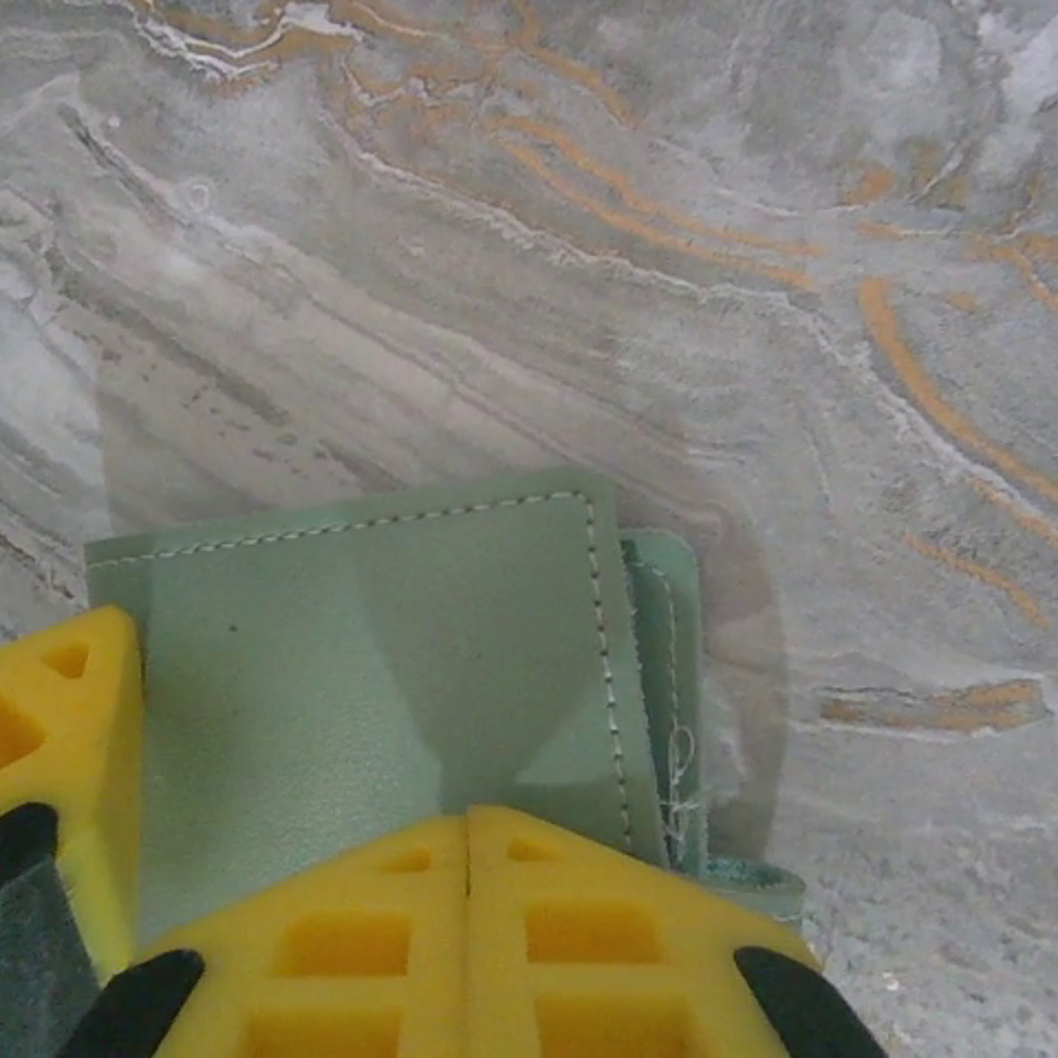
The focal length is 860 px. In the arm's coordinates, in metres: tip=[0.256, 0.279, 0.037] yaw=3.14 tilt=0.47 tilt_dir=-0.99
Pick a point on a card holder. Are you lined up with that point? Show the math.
Card holder: pixel (389, 662)
Where the gripper would land: (511, 786)
Gap right in the image ≈ -0.011 m
Gap up in the image ≈ 0.020 m
Image right, in the arm's axes = (cos(yaw), sin(yaw)) = (cos(3.14), sin(3.14)) = (-1.000, 0.002)
Image up, in the arm's axes = (-sin(yaw), cos(yaw)) = (-0.002, -1.000)
Move = gap right * image right + gap up * image up = -0.011 * (-1.000, 0.002) + 0.020 * (-0.002, -1.000) = (0.011, -0.020) m
Target = tip + move = (0.256, 0.279) + (0.011, -0.020) = (0.267, 0.259) m
Distance to move = sqrt(0.011^2 + (-0.020)^2) = 0.023 m
Lined up (within 0.02 m)? 0.023 >= 0.02, so no
